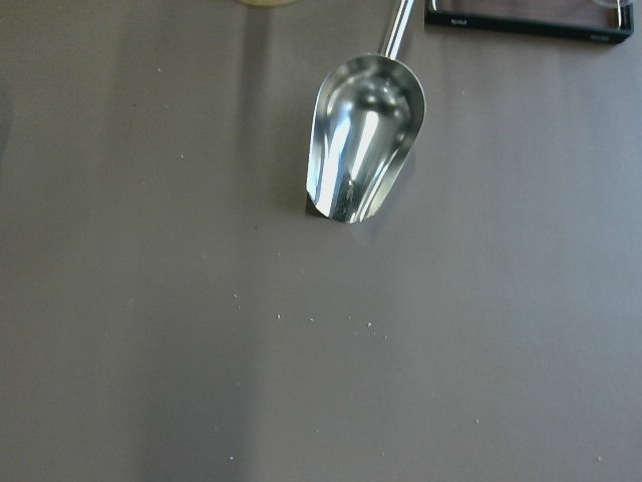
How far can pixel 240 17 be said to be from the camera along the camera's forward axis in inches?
19.39

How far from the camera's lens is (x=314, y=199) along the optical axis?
41.0 centimetres

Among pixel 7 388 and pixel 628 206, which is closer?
pixel 7 388

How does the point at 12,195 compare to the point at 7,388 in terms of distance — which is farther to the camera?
the point at 12,195

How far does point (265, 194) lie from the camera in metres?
0.447

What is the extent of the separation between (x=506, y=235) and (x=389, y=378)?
0.177 metres

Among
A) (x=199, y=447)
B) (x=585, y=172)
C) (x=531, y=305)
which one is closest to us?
(x=199, y=447)

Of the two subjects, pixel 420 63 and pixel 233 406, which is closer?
pixel 233 406

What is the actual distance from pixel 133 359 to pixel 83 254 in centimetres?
10.8

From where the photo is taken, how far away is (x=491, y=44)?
495 millimetres

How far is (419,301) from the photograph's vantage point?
16.89 inches

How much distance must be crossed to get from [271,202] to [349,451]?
23.3 cm

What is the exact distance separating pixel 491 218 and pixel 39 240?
42.5 centimetres

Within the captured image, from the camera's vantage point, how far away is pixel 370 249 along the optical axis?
0.439 meters

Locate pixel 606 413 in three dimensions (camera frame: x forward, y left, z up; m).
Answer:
(0.411, -0.253, -0.154)

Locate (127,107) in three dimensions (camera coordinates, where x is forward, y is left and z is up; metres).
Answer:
(0.463, 0.194, 0.131)

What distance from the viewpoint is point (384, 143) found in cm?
41.3

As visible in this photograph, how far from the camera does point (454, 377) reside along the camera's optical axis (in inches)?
16.29

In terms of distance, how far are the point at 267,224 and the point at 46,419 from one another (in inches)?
9.82

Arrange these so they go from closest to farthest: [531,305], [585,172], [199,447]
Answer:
[199,447]
[531,305]
[585,172]

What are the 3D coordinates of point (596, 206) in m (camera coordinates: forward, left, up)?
(0.458, -0.271, 0.033)

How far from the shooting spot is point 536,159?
0.470m

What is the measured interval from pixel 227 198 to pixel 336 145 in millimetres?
118
